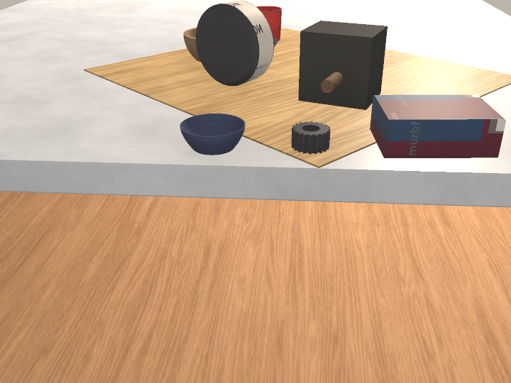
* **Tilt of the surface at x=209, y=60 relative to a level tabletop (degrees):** 90 deg
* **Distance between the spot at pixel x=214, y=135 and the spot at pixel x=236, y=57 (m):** 0.137 m
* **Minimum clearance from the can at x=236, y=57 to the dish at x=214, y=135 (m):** 0.117 m
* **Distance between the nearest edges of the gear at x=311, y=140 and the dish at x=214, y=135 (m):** 0.037 m
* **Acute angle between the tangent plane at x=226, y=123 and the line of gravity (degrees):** 21 deg
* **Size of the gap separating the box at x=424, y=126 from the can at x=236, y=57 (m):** 0.144 m
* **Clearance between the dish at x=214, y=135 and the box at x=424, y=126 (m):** 0.107 m
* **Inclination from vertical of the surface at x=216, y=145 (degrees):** 23 deg
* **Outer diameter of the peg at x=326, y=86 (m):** 0.012 m
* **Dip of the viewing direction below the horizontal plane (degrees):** 28 deg
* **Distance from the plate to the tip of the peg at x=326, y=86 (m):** 0.029 m
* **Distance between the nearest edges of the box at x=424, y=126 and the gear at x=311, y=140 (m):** 0.039 m
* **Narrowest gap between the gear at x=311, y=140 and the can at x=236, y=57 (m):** 0.136 m
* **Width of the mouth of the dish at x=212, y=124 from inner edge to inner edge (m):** 0.051 m
